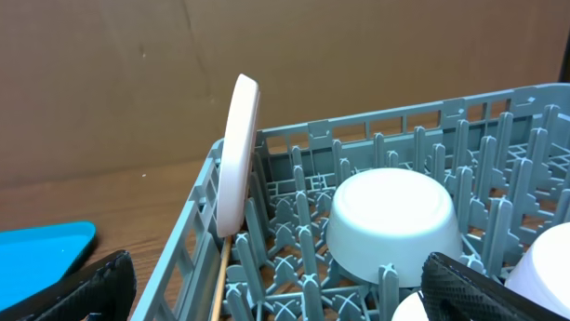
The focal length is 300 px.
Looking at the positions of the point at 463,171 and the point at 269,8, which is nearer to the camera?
the point at 463,171

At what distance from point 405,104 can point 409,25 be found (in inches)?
5.74

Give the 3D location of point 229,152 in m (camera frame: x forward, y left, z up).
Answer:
(0.262, 0.049, 0.007)

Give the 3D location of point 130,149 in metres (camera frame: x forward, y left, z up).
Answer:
(0.632, 0.329, 0.024)

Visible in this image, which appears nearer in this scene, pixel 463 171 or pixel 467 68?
pixel 463 171

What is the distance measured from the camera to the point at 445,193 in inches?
9.92

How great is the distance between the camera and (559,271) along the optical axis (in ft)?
0.600

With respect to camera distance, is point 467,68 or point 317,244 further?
point 467,68

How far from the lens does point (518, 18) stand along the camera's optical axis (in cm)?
53.8

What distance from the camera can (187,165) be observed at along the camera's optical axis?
2.061 ft

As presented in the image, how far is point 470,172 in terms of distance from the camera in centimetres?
29.9

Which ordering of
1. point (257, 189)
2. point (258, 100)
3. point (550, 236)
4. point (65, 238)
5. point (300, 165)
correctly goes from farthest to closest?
point (65, 238), point (300, 165), point (257, 189), point (258, 100), point (550, 236)

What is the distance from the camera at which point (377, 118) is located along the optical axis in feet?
1.370

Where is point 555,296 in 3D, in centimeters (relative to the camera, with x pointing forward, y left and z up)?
(17.0, -14.9, -7.5)

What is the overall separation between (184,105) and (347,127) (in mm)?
334

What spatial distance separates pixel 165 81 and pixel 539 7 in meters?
0.684

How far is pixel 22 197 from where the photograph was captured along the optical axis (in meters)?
0.615

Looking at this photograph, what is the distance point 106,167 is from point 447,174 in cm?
66.1

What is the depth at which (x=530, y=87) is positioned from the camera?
398mm

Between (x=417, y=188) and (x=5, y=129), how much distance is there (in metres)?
0.787

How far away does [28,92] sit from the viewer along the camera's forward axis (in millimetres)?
573

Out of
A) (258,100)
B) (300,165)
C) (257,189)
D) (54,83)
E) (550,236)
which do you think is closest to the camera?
(550,236)

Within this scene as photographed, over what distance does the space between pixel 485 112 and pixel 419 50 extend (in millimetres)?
201
